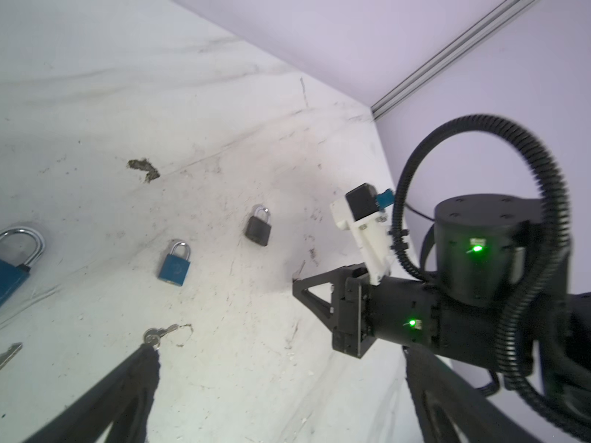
**Moving the center of a region of interest from the silver shackle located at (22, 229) over to the small blue padlock located at (174, 268), is the horizontal move to the right or left?**
Right

**Knock the silver shackle into the black padlock located at (258, 228): which way does the black padlock located at (258, 228) go on camera, right or left?**
Right

**Is it correct to say that the black padlock located at (258, 228) sits farther from the camera than the silver shackle?**
Yes

**Moving straight at a fixed speed, which of the silver shackle or the black padlock located at (258, 228) would take the camera more seconds to touch?**
The black padlock

